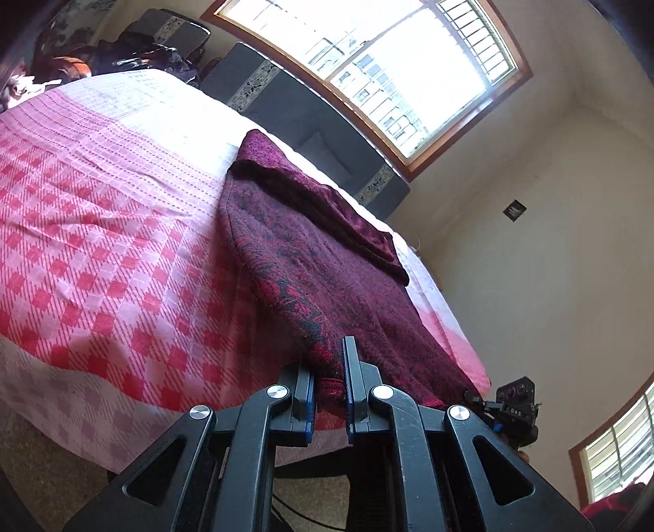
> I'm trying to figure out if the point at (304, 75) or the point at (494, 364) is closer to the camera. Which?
the point at (304, 75)
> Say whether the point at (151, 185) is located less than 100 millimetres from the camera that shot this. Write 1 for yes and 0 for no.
0
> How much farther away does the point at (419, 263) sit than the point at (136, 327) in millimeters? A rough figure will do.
944 millimetres
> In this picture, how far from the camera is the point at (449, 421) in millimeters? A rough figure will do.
62 millimetres
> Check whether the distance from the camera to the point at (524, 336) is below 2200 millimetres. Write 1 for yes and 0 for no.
1
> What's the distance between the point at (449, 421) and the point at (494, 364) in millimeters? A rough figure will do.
1898 millimetres
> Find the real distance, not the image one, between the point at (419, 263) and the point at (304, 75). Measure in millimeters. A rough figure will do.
1313 millimetres
